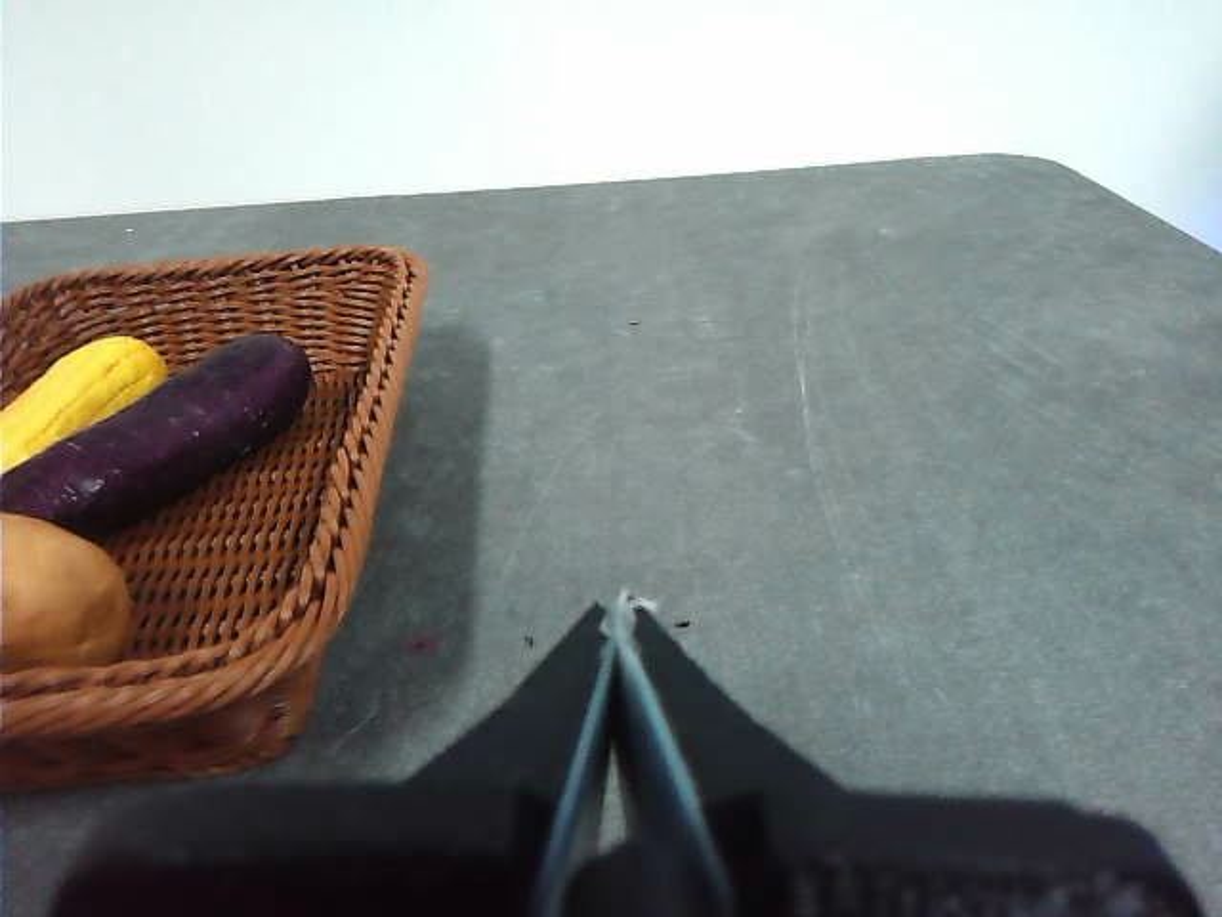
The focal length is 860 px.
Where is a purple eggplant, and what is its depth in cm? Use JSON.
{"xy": [214, 411], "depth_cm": 33.7}
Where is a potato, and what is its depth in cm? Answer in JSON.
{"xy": [65, 602], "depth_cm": 24.3}
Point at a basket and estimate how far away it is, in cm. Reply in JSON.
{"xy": [243, 572], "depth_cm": 31.1}
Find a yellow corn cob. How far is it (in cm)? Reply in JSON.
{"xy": [96, 381], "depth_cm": 35.3}
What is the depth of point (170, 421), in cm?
32.5
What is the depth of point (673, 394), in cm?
43.1
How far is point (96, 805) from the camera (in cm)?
24.7
